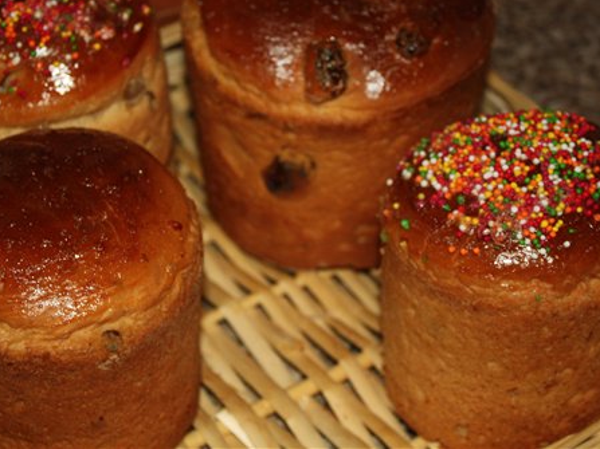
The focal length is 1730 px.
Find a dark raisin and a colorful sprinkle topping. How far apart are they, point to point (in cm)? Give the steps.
Dark raisin: pixel (325, 73), depth ≈ 61.4 cm
Colorful sprinkle topping: pixel (517, 180), depth ≈ 57.7 cm
Difference across the image ≈ 7.3 cm
Depth difference = 61.4 - 57.7 = 3.7 cm
Straight-line distance = √(difference across the image² + depth difference²) = √(7.3² + 3.7²) = 8.2 cm
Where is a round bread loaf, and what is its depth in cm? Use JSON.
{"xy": [324, 75], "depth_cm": 61.4}
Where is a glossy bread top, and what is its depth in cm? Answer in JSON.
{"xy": [340, 8], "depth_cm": 62.5}
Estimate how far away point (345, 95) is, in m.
0.620
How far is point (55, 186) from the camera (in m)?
0.574
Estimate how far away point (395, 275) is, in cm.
59.0
